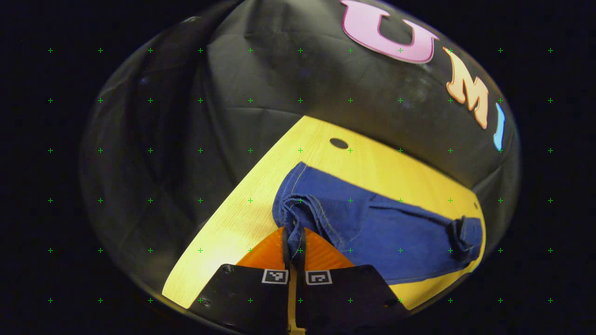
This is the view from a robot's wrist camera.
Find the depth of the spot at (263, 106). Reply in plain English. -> The z-distance from the camera to the spot at (263, 106) is 46.0 cm.
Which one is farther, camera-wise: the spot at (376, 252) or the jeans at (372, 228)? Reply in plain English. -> In this photo, of the spot at (376, 252) and the jeans at (372, 228), the more distant one is the jeans at (372, 228).
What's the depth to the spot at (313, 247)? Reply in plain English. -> The photo places the spot at (313, 247) at a depth of 10.1 cm.
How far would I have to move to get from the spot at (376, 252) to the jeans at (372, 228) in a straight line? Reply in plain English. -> In the real scene, the spot at (376, 252) and the jeans at (372, 228) are separated by 4.6 cm, point to point.
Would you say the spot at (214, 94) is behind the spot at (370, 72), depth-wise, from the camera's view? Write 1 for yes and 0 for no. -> 1
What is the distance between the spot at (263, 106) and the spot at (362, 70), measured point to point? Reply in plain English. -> The estimated distance from the spot at (362, 70) to the spot at (263, 106) is 34.8 cm.
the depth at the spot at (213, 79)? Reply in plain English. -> The spot at (213, 79) is at a depth of 37.4 cm.
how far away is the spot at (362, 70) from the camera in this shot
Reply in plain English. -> The spot at (362, 70) sits 29.7 cm from the camera.
